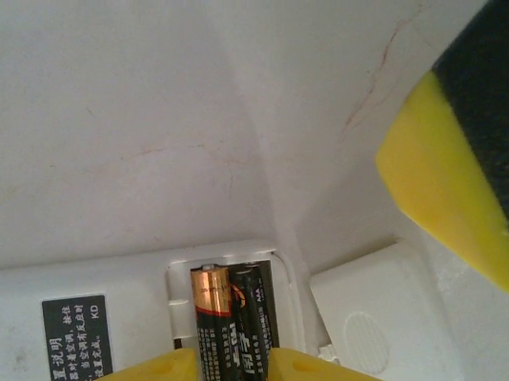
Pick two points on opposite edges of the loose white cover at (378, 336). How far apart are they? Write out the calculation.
True span ~ 3.5 cm
Edge pixels: (337, 354), (444, 310)
Apparent span = sqrt((444 - 337)**2 + (354 - 310)**2) = 116 px
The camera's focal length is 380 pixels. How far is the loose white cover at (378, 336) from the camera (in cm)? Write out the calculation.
Distance from the camera = focal length * true span / apparent span = 380 * 3.5 / 116 = 11.5 cm
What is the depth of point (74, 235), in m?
0.118
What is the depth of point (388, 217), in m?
0.116
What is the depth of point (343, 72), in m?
0.115
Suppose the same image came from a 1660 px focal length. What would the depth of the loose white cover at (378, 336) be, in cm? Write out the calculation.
Distance from the camera = focal length * true span / apparent span = 1660 * 3.5 / 116 = 50.1 cm
